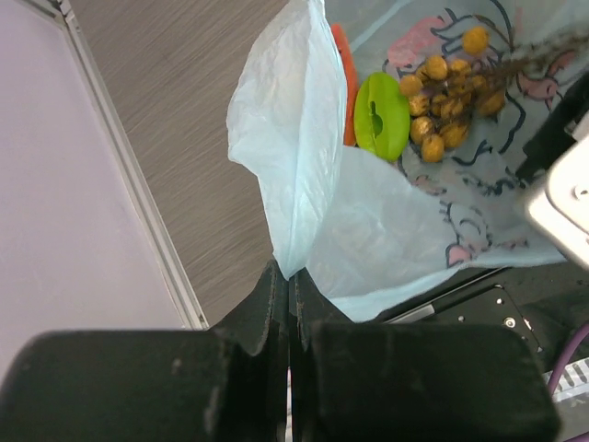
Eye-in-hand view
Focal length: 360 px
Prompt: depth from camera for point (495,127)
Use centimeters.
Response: Its depth is about 35.9cm.

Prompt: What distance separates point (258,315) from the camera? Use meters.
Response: I'd estimate 0.090m.

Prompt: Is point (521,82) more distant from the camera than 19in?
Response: no

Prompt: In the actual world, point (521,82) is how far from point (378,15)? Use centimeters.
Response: approx 17.0cm

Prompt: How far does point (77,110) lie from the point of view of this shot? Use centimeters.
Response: Maybe 58.2cm.

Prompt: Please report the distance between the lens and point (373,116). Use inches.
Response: I'd estimate 14.7in.

